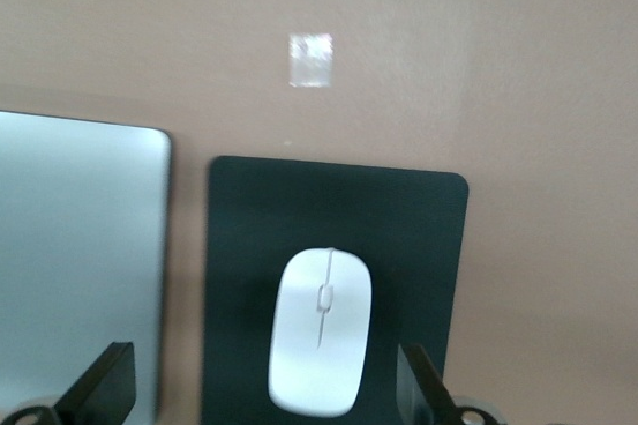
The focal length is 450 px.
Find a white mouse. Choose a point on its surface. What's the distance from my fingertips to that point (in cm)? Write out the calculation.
Where the fingertips would meet: at (267, 354), depth ≈ 16.4 cm
White mouse: at (323, 298), depth ≈ 27.4 cm
Forward = object depth - fingertip depth = 27.4 - 16.4 = 11.0 cm
Right of the fingertips ≈ 2.8 cm
Down from the fingertips ≈ 0.7 cm
Straight-line distance = √(forward² + right² + down²) = √(11.0² + 2.8² + 0.7²) = 11.4 cm
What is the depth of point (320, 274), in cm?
27.3
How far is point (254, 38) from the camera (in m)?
0.264
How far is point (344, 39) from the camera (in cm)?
26.0
